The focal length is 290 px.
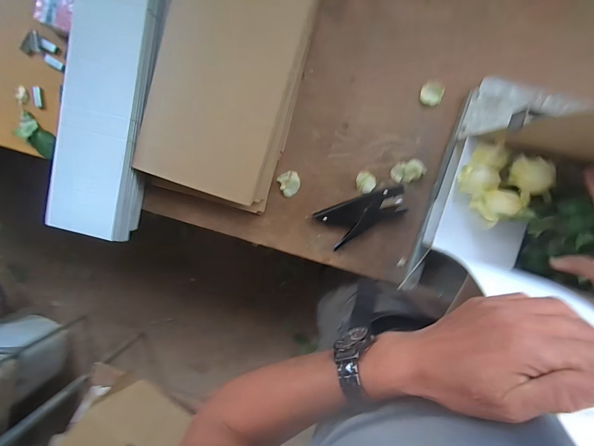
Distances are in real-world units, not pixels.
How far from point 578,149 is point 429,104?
0.695 feet

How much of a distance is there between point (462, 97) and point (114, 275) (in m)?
1.553

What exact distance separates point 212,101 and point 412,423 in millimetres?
504

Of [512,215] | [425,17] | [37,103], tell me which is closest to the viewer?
[512,215]

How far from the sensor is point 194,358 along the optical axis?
137.5 centimetres

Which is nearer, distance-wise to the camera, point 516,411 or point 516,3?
point 516,411

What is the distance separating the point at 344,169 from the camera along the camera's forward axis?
508 mm

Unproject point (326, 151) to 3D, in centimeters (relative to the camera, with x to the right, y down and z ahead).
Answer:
(5.3, -12.5, 50.8)

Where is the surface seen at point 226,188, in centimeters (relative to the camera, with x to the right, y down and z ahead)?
(-12.0, -5.9, 49.7)

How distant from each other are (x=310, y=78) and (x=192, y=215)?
323 millimetres

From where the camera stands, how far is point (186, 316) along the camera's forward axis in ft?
4.571

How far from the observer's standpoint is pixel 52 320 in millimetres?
1273

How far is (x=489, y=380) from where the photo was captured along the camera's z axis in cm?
19.6

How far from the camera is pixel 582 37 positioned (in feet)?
1.473

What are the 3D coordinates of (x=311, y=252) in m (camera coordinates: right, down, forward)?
(0.026, 0.053, 0.523)

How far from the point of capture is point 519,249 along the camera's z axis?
1.405 ft

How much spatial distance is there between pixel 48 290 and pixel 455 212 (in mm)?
1635

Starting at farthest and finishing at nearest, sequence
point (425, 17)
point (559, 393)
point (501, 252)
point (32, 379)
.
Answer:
1. point (32, 379)
2. point (425, 17)
3. point (501, 252)
4. point (559, 393)

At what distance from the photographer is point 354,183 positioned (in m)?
0.506

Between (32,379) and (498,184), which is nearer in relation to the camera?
(498,184)

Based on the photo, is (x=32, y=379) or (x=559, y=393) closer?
(x=559, y=393)

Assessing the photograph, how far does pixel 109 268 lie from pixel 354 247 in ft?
4.394

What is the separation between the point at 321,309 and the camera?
0.589 metres
